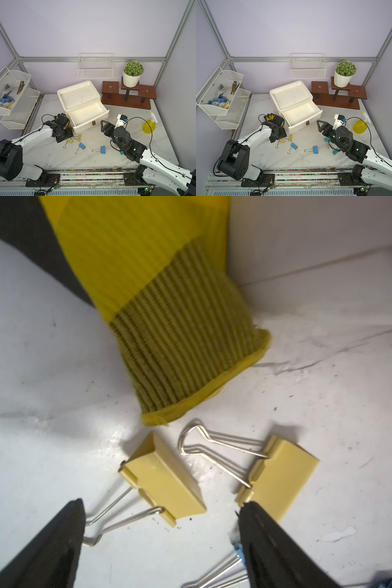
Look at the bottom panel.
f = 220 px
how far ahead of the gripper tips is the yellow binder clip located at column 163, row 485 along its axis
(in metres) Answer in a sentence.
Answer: Measured along the approach axis, the fingertips are short of the yellow binder clip located at column 163, row 485 by 0.025 metres.
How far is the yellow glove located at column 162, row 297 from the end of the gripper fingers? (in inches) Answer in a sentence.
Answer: From the fingertips, the distance to the yellow glove located at column 162, row 297 comes to 3.3 inches.
